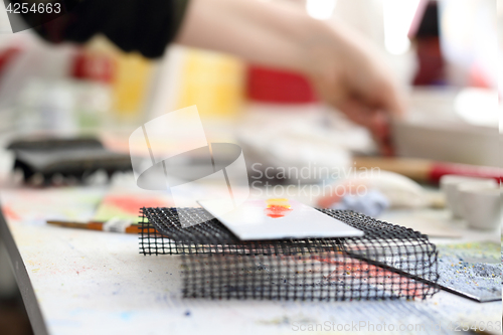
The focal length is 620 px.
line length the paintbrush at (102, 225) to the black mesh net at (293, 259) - 14.0 cm
